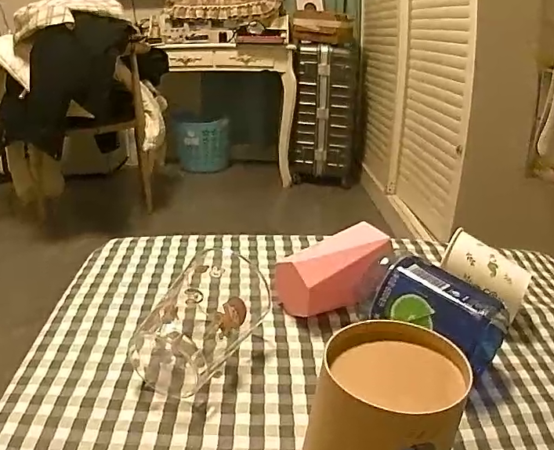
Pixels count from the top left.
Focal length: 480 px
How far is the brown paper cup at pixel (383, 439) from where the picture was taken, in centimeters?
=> 18.8
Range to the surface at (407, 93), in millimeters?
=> 1880
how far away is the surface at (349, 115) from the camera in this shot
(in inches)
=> 92.4
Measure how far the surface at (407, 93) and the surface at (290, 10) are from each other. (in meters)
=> 0.981
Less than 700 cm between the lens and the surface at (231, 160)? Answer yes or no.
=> Yes.
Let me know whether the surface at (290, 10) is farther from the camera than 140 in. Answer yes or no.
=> No.
